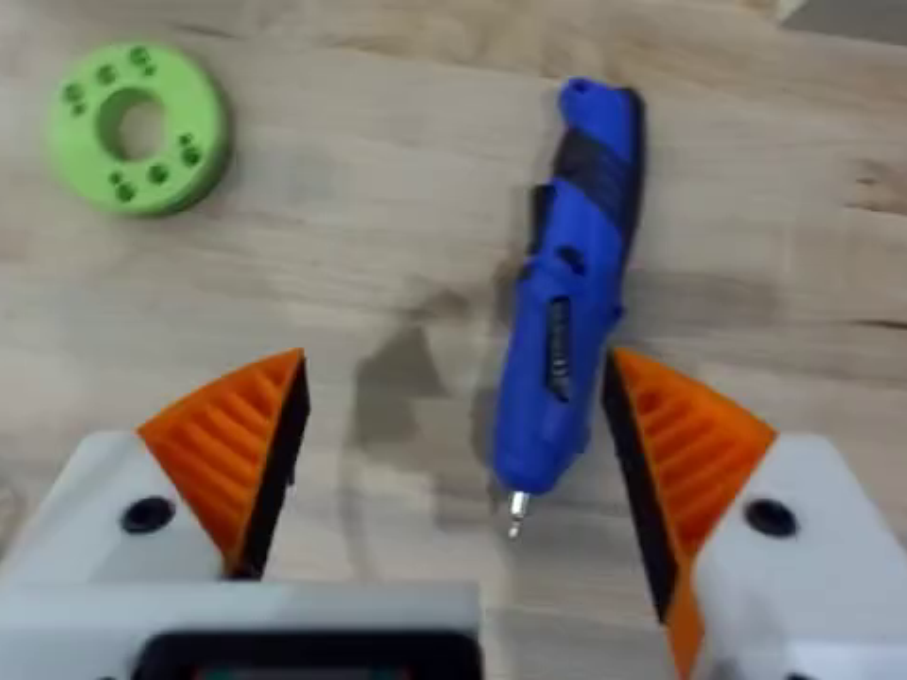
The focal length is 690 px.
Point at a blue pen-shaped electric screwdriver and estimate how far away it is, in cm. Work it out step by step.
Location: (586, 206)
Endpoints: (534, 493), (606, 88)
Size in pixels = √((606 - 534)² + (493 - 88)²) = 411 px
Actual size ≈ 19.9 cm
Depth = focal length × actual size / size in pixels = 690 × 19.9 / 411 = 33.4 cm
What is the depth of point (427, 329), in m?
0.370
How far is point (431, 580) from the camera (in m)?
0.370
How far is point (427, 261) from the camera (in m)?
0.370
